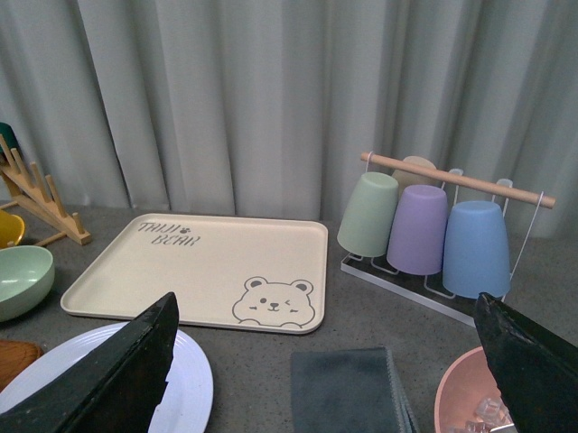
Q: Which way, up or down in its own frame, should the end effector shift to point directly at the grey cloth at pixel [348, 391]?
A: Move down.
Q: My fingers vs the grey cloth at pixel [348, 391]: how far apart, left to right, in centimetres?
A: 5.4 centimetres to the right, roughly.
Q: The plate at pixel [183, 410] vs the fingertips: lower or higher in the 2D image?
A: The plate at pixel [183, 410] is lower in the 2D image.
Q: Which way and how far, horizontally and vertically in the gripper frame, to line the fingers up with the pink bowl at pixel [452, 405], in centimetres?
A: Move the gripper 13.7 centimetres to the right and 23.2 centimetres down.
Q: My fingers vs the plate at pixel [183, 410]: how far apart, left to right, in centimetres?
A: 11.4 centimetres to the left, roughly.
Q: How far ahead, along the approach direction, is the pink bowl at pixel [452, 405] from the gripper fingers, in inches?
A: 4.6 inches or so.
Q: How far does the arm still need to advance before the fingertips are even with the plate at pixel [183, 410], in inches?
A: Around 5.4 inches to go.
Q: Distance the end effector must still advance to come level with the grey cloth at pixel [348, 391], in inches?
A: Around 6.4 inches forward.
